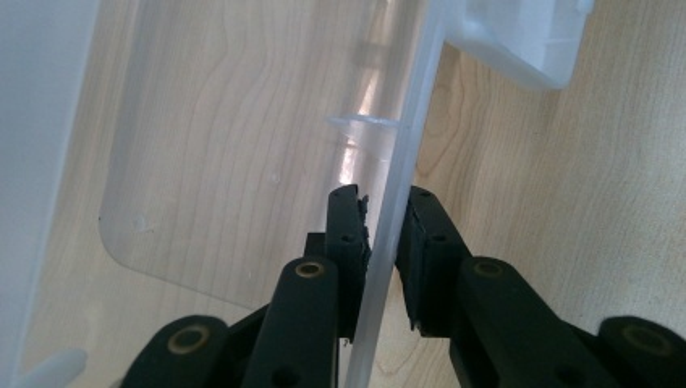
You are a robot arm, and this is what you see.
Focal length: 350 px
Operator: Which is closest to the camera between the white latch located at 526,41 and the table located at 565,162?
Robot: the white latch
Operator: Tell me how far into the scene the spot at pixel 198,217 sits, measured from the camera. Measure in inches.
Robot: about 7.8 in
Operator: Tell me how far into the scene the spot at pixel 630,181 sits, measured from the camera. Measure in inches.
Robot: about 5.9 in
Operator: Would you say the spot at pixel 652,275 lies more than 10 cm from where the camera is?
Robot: yes
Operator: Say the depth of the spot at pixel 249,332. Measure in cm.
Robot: about 6.6 cm
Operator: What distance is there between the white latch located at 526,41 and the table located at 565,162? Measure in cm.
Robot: about 7.6 cm
